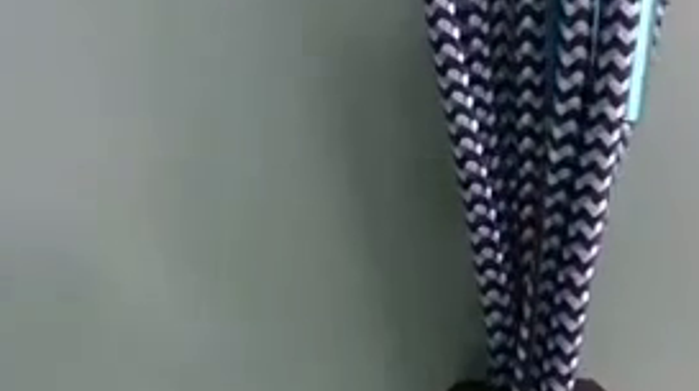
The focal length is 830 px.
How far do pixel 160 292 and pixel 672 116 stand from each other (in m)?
0.071

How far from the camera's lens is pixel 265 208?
0.108 metres

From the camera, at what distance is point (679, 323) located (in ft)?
0.370

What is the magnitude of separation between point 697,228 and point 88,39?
82 mm

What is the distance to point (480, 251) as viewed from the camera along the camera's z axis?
92mm

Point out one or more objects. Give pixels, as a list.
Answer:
- teal braided USB-C cable (544, 88)

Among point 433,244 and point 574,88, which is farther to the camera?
point 433,244

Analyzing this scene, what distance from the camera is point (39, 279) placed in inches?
4.22

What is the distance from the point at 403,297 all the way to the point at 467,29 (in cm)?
3.7

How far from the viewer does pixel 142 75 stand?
0.106 m

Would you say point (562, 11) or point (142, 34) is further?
point (142, 34)

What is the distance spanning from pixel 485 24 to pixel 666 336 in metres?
0.053

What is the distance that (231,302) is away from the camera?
109mm

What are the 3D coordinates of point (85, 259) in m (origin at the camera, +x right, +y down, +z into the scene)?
(-0.032, 0.008, 0.107)

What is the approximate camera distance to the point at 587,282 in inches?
3.45

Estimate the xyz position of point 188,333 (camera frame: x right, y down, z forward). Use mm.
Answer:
(-20, 18, 109)

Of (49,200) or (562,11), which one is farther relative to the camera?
(49,200)

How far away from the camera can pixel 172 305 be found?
108 millimetres
